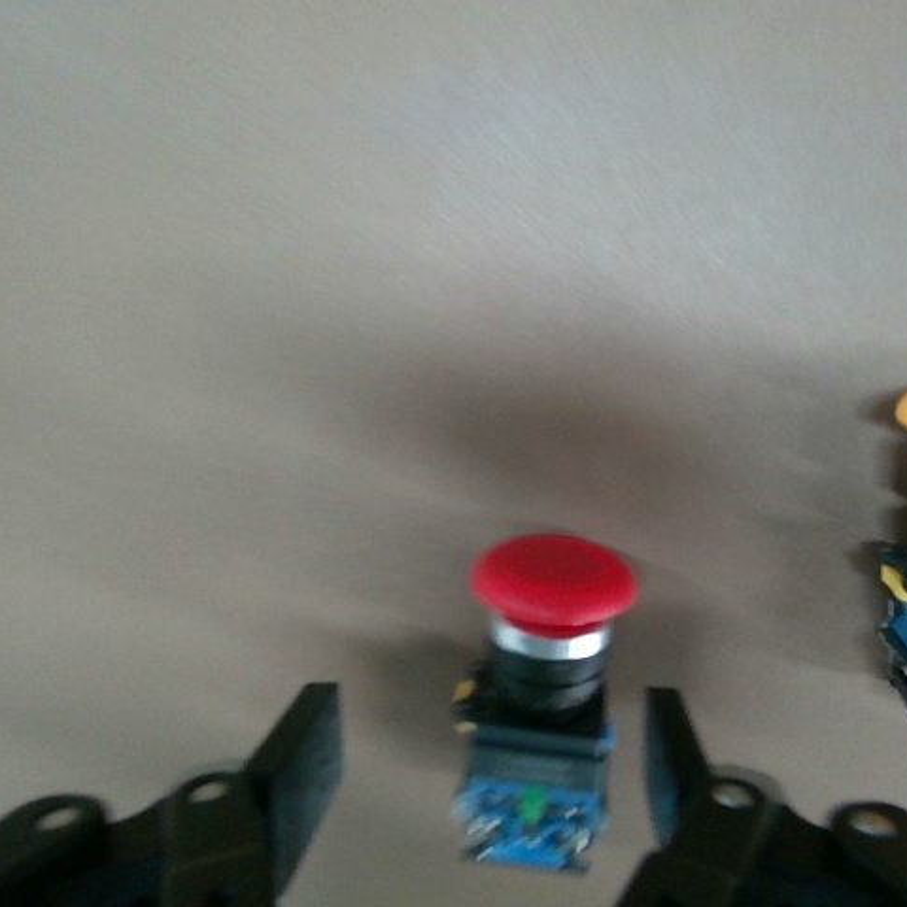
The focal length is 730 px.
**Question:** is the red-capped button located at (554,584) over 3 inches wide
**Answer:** no

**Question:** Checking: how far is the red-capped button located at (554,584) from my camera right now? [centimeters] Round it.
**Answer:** 17

